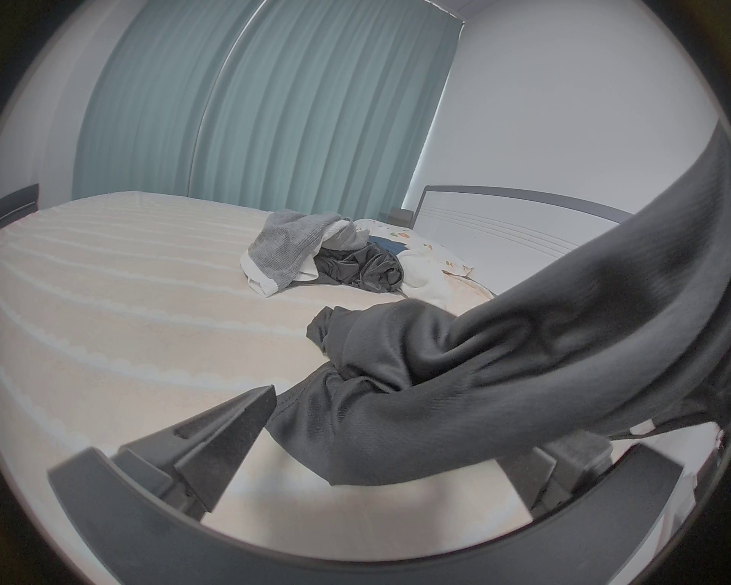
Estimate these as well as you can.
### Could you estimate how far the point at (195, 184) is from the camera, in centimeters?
108.8 centimeters

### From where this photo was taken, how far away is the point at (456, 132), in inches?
39.9 inches

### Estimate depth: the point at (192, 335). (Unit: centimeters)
15.5 centimeters

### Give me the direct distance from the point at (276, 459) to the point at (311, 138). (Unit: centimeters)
167.6 centimeters

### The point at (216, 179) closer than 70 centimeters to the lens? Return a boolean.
False

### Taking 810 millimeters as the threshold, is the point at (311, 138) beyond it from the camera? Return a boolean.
True

